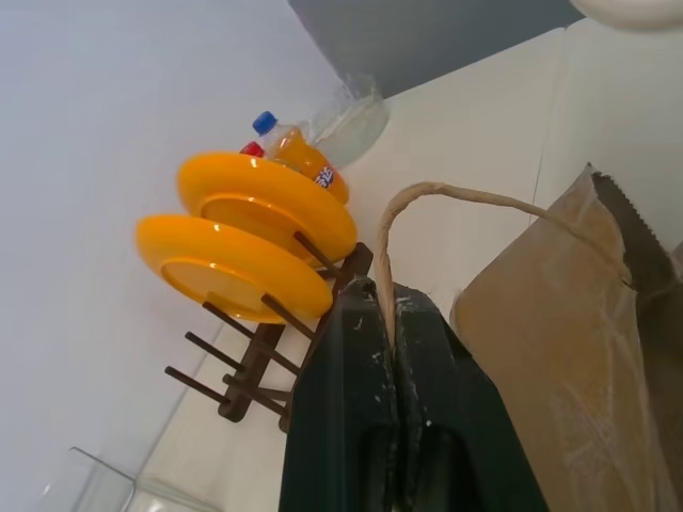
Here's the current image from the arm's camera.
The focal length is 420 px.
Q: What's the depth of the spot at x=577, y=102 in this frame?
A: 0.411 meters.
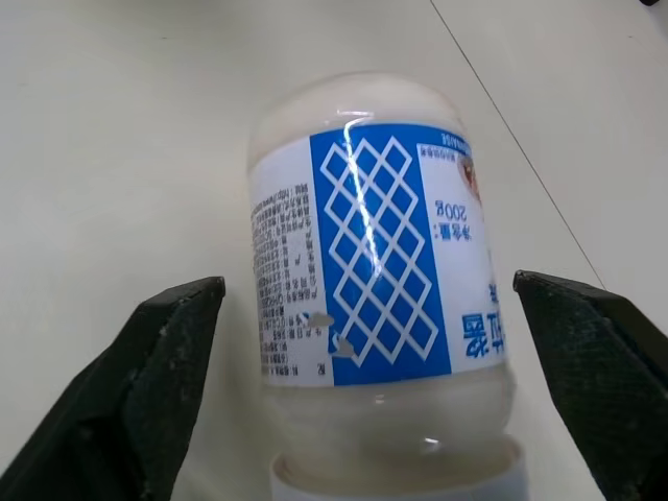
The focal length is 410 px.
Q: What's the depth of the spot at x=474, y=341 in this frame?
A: 0.080 meters.
